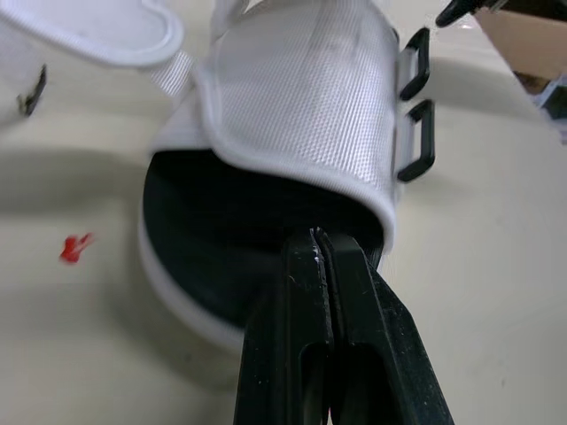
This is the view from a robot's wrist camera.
Prompt: Measure how much further back point (293, 157) is relative to point (368, 265). Tell me briefly.
Response: Looks like 2.6 centimetres.

Prompt: Tell me the distance from the camera to point (299, 88). Tell me briefly.
Response: I'd estimate 10.8 centimetres.

Prompt: How far off is point (195, 67) from whoever took this picture? Tell me briefly.
Response: Around 12.4 centimetres.

Prompt: Give me the depth of point (177, 277). Tell me briefly.
Response: Depth: 11.2 centimetres.

Prompt: Estimate how far point (299, 88) lies from point (293, 157) in the physical scene. Tell me briefly.
Response: Best guess: 2.7 centimetres.

Prompt: distance from camera to point (94, 308)? Tell me briefly.
Response: Roughly 11.5 centimetres.

Prompt: Report the depth value at point (495, 359). Tell me briefly.
Response: Point (495, 359) sits about 12.2 centimetres away.

